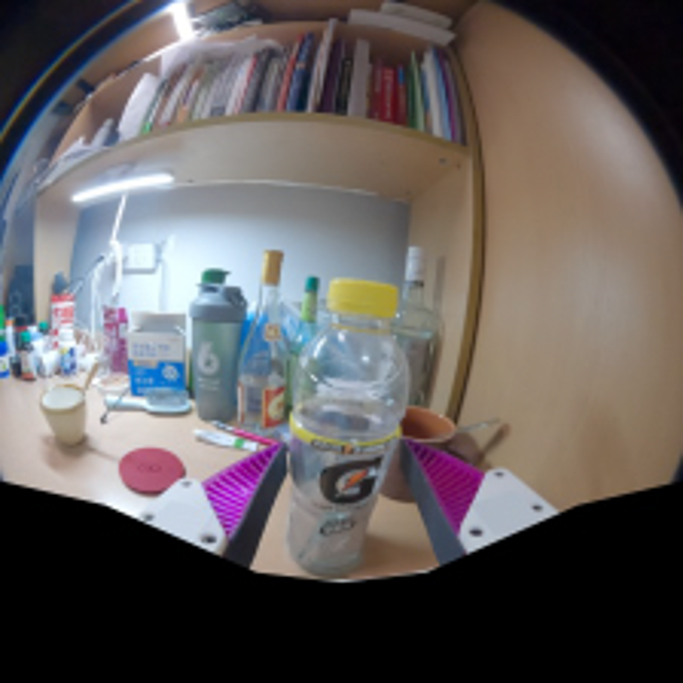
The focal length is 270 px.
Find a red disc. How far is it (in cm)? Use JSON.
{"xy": [144, 471], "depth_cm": 22.1}
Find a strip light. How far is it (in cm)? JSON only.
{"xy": [157, 178], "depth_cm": 32.3}
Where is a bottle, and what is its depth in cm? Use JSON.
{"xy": [352, 379], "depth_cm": 13.1}
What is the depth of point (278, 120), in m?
0.26
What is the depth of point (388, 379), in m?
0.14
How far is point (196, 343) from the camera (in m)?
0.37
